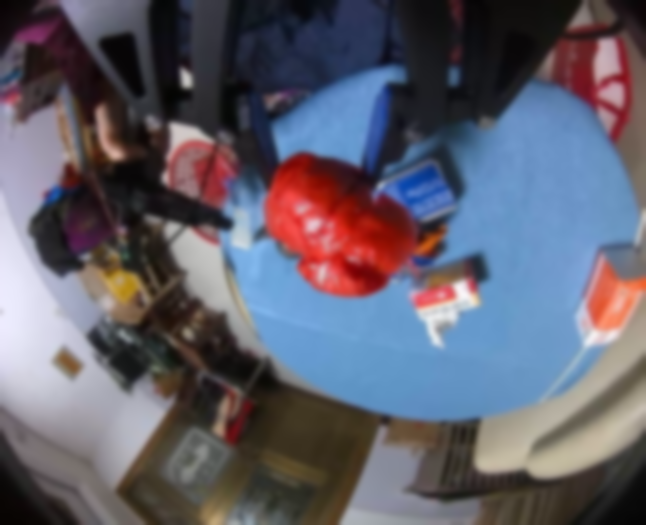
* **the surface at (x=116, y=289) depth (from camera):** 1316mm.
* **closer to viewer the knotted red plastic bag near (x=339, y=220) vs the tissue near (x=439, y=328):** The knotted red plastic bag.
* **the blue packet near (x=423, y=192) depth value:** 225mm.
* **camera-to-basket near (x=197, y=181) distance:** 525mm.
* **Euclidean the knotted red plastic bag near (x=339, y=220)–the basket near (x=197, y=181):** 558mm.
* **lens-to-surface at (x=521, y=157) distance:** 175mm.
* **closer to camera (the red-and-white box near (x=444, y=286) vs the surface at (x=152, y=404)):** The red-and-white box near (x=444, y=286).
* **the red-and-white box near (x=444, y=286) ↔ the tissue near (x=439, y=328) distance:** 90mm.
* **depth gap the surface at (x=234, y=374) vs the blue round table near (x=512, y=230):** 2287mm.
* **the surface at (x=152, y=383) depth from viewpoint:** 2273mm.
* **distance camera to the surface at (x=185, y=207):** 224mm.
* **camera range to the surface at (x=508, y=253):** 235mm.
